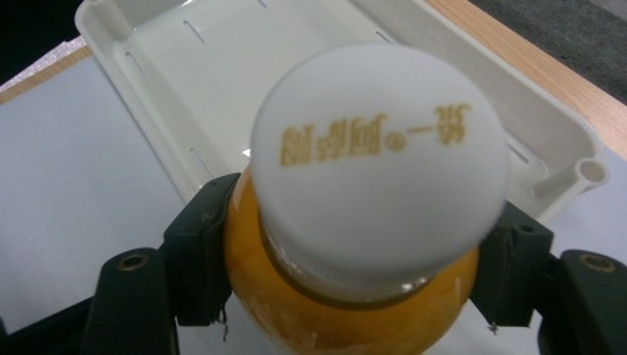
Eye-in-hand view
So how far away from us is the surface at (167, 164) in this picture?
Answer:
approx. 22.0 cm
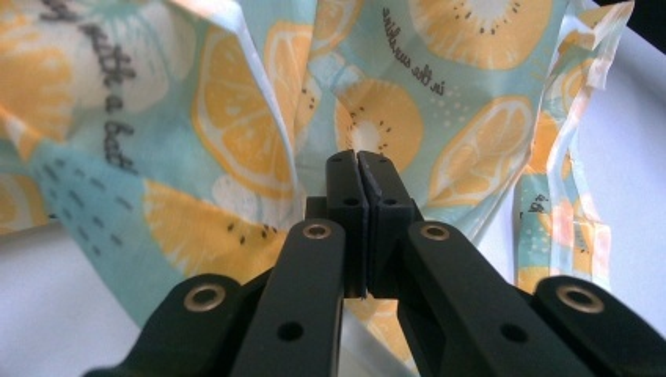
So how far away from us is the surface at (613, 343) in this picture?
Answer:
approx. 5.0 cm
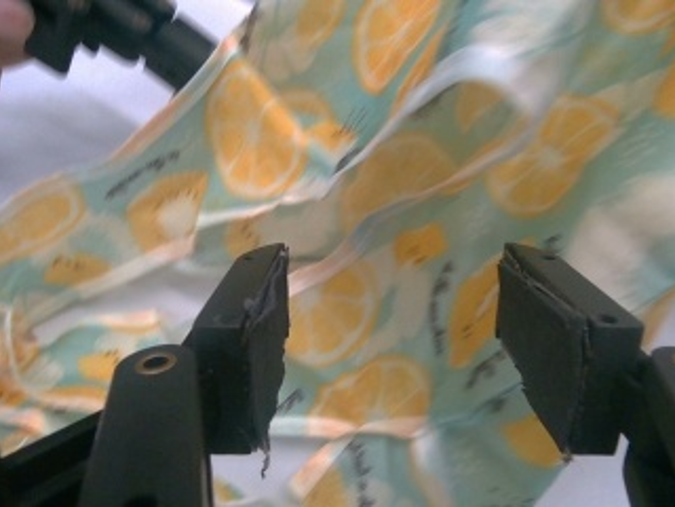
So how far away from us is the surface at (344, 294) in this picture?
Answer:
approx. 17.4 cm
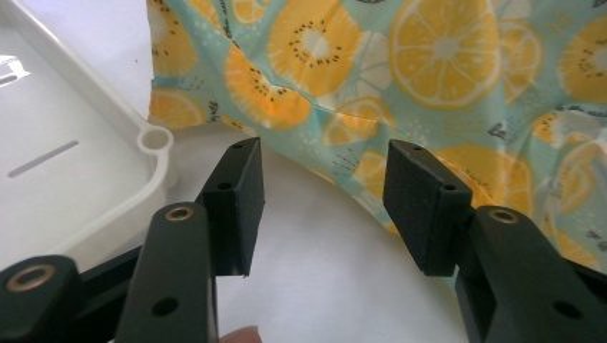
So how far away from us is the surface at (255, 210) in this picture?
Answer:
approx. 9.9 cm
